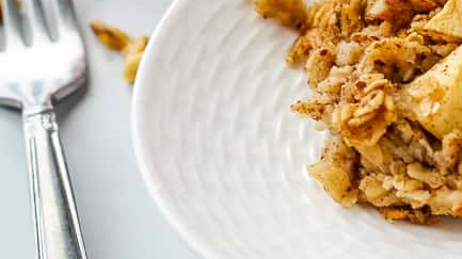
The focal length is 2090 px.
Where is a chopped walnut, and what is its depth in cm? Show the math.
Position in the image: (122, 46)
Opposite edges: (96, 20), (139, 65)
Size in pixels = √((139 - 96)² + (65 - 20)²) = 62 px
Physical size ≈ 1.7 cm
Distance from the camera = focal length × physical size / size in pixels = 2090 × 1.7 / 62 = 57.3 cm
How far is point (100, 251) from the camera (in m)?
0.507
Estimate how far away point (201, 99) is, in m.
0.502
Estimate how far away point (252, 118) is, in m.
0.504
